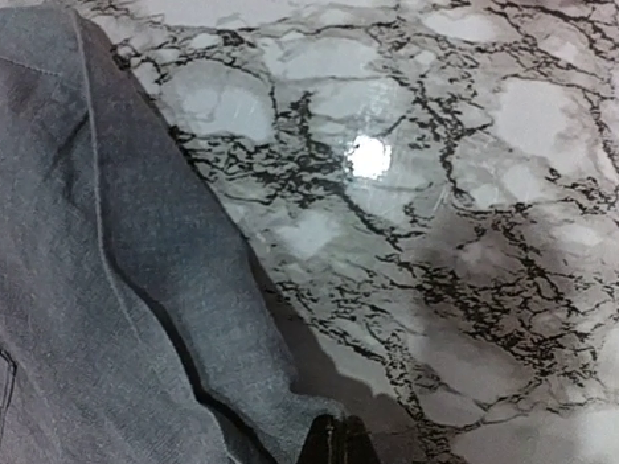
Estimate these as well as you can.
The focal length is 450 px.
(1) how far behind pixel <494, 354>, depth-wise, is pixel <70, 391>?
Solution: approximately 23mm
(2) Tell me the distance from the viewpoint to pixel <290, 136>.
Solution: approximately 122mm
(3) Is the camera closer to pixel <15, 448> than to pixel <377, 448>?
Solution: no
